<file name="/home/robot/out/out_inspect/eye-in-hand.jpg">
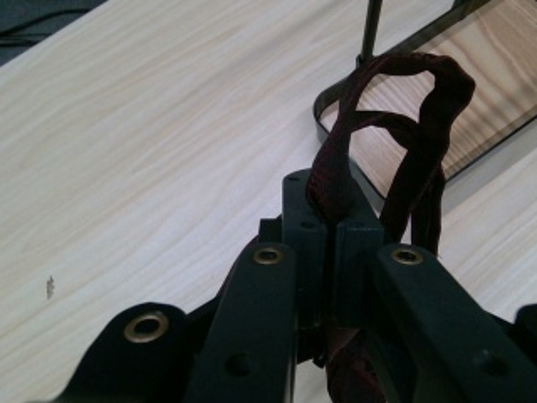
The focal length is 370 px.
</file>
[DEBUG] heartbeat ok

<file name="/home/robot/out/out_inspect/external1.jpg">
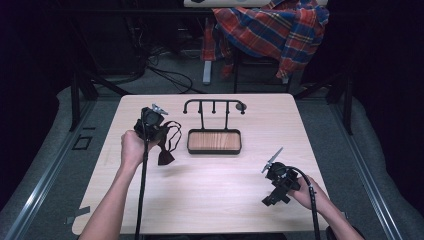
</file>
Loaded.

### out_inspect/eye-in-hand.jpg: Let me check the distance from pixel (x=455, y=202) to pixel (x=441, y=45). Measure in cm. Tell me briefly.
I get 12.1 cm.

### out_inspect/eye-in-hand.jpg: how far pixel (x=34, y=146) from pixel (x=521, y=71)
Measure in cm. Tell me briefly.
Around 38.3 cm.

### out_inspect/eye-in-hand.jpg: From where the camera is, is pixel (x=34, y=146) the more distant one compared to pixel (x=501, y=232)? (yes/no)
Yes.

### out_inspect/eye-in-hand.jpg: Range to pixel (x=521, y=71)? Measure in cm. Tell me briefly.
Its depth is about 24.7 cm.

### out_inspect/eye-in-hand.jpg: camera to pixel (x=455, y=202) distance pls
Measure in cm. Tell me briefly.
About 23.6 cm from the camera.

